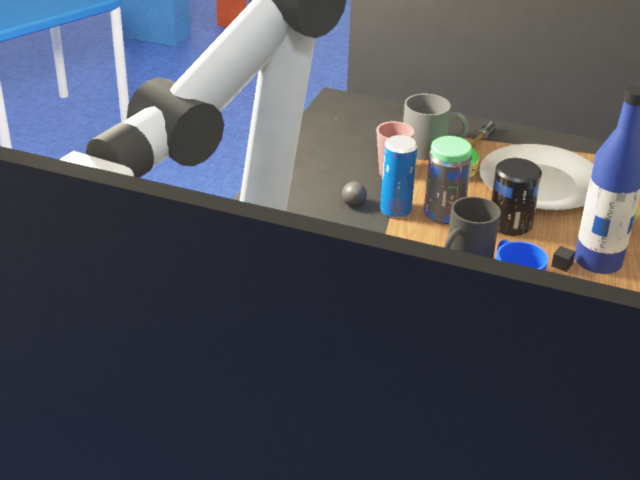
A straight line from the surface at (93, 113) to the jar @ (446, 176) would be 1.86 m long.
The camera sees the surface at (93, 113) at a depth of 3.25 m.
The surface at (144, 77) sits 3.47 m from the camera.
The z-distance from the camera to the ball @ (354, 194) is 1.73 m.
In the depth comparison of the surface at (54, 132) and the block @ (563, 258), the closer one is the block @ (563, 258).
